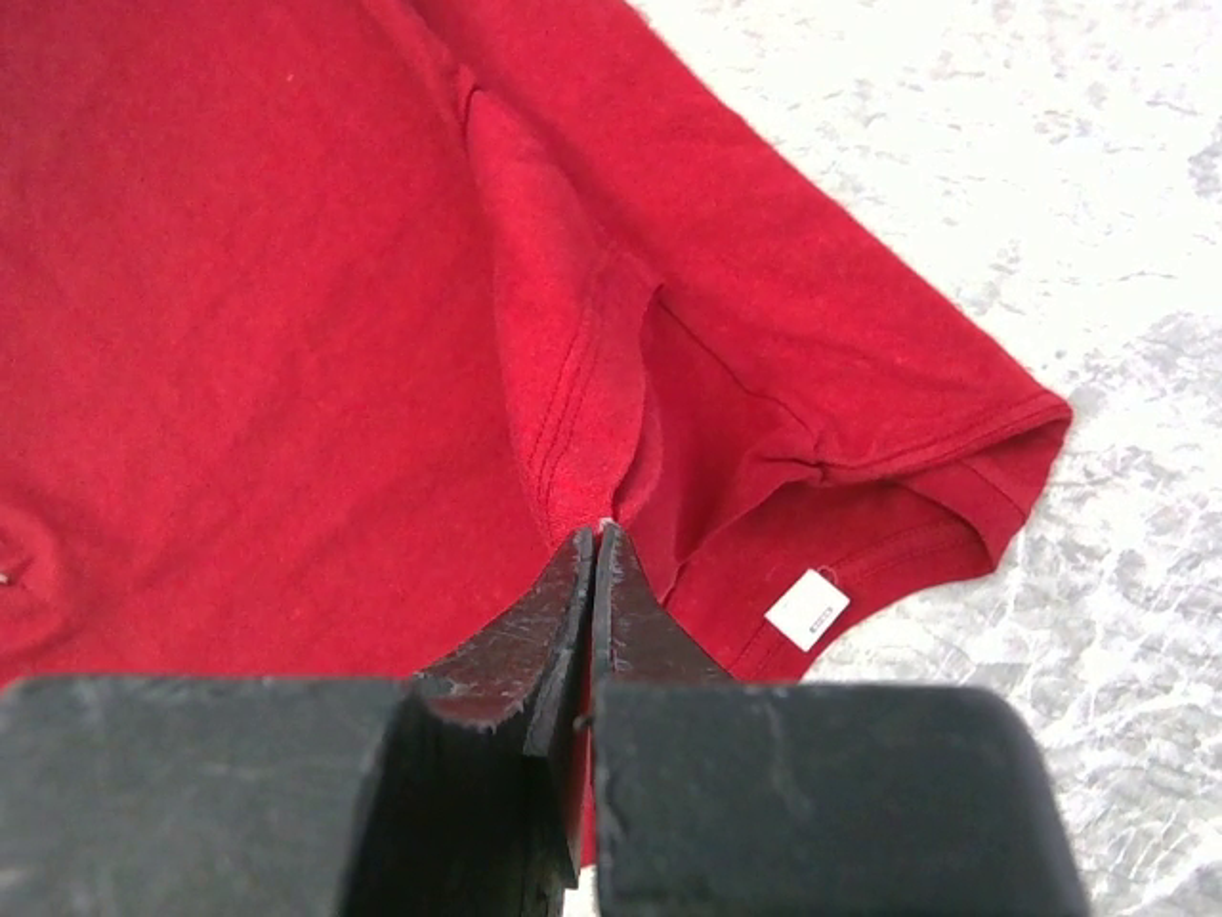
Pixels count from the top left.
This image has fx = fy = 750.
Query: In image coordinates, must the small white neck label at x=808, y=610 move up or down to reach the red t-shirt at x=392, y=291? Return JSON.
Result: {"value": "up"}
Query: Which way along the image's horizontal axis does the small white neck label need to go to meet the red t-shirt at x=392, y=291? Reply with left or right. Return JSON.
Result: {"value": "left"}
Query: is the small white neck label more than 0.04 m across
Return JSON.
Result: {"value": false}
